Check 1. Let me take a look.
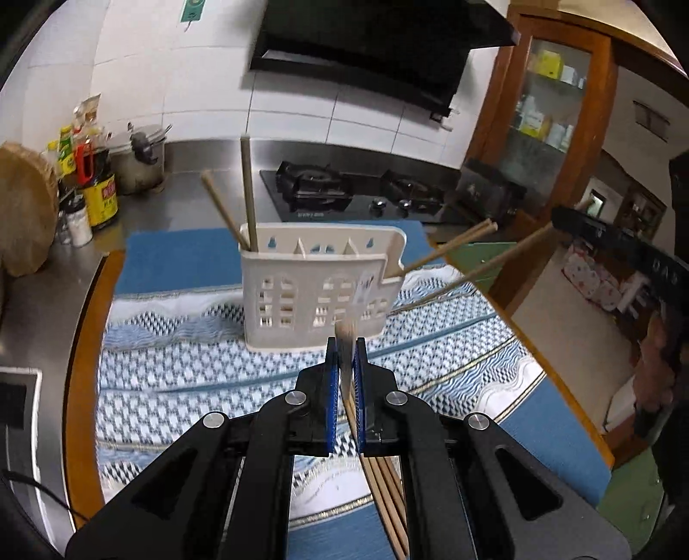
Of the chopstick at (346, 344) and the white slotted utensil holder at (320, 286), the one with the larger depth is the white slotted utensil holder.
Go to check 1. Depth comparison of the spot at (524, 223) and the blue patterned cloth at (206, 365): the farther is the spot at (524, 223).
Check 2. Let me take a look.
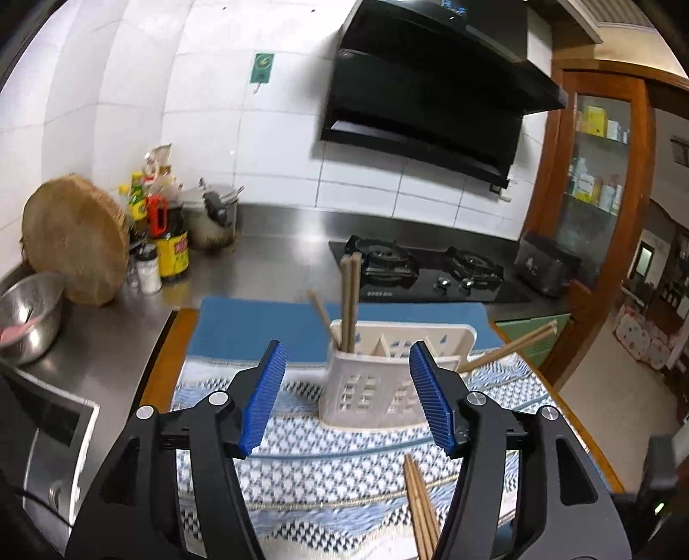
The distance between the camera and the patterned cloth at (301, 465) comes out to 26 centimetres.
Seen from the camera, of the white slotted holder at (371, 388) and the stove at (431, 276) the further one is the stove.
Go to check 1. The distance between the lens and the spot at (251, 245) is 22 centimetres.
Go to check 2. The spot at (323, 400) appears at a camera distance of 32 centimetres.
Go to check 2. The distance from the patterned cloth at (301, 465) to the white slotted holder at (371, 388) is 13 centimetres.
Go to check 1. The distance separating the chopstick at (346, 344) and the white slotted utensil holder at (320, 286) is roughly 16 centimetres.
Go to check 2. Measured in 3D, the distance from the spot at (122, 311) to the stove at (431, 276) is 94 centimetres.
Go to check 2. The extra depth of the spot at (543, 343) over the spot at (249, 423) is 89 centimetres.
